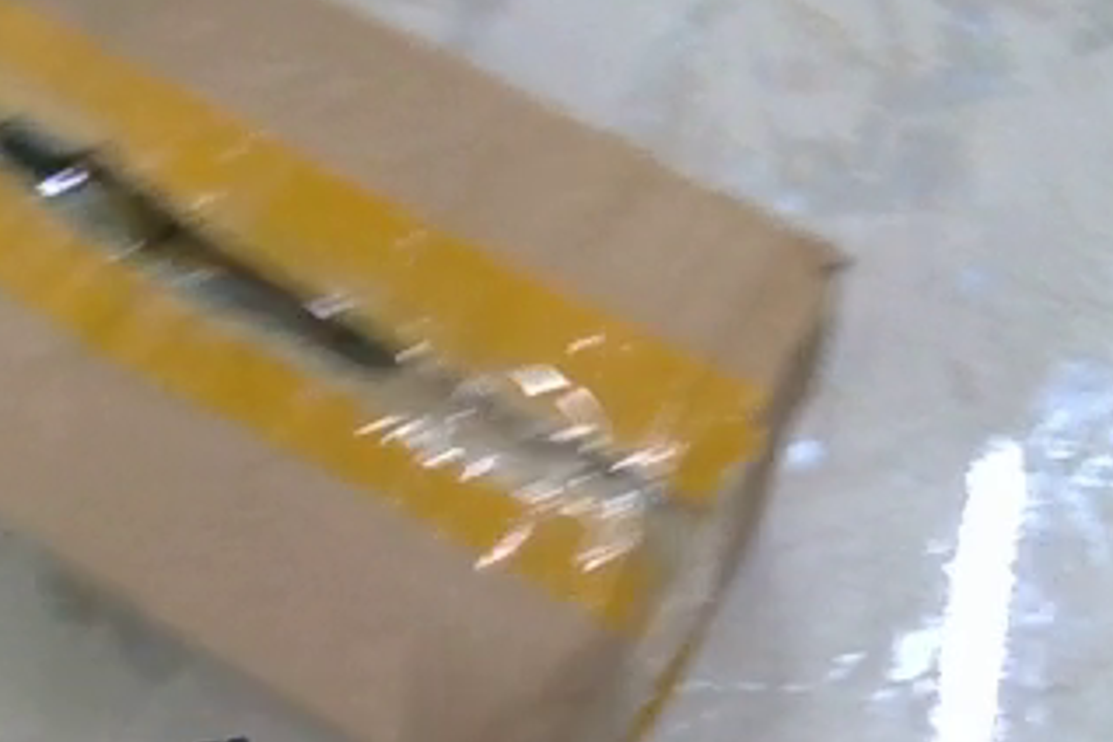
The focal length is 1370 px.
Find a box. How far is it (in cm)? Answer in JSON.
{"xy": [386, 379], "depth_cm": 22.6}
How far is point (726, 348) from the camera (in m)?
0.227
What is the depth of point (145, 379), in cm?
23.1
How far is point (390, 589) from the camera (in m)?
0.216
